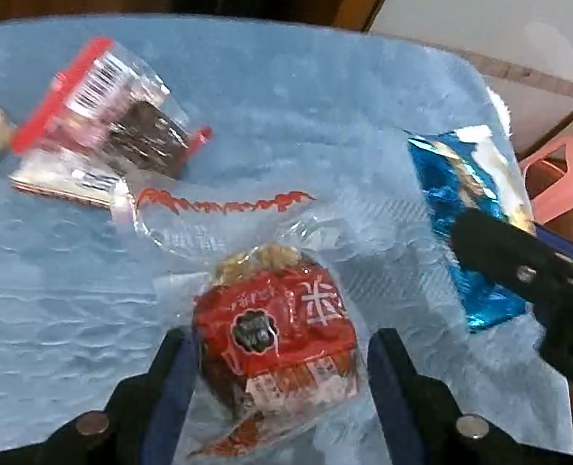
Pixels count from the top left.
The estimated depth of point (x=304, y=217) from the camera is 0.13 m.
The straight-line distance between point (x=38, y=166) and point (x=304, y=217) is 0.16 m.
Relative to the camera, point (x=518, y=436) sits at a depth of 0.23 m.
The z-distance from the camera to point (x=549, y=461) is 0.07 m.
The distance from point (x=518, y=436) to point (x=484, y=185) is 0.18 m.
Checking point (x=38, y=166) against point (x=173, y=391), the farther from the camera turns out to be point (x=38, y=166).
